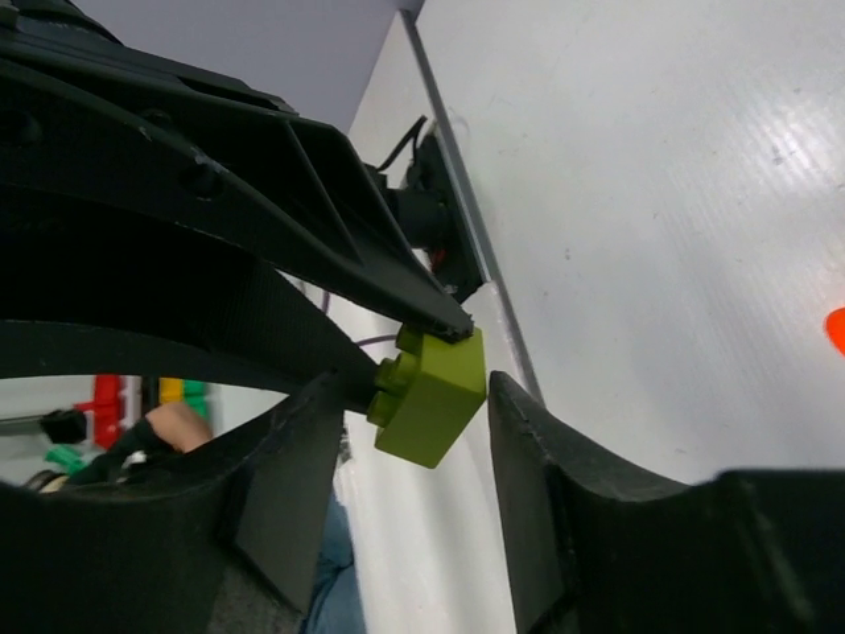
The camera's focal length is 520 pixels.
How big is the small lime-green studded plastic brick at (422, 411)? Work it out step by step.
Actual size ≈ 3.5 cm
Opposite edges: (407, 458), (446, 342)
Size in the image = sqrt((446 - 407)^2 + (458 - 342)^2) = 122 px
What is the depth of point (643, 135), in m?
0.338
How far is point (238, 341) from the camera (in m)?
0.147
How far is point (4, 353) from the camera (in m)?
0.119
